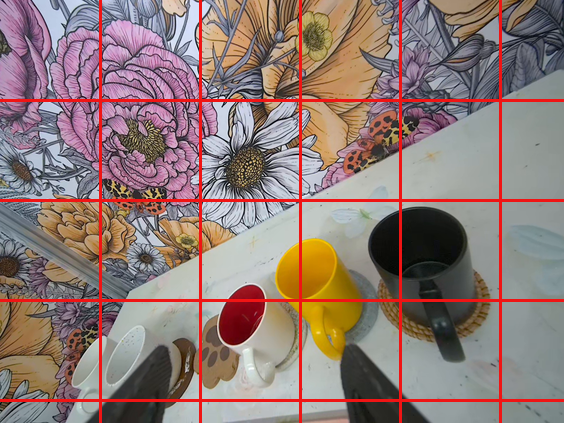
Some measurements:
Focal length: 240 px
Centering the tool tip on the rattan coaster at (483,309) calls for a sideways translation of 23.6 cm right.
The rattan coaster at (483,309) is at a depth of 24.6 cm.
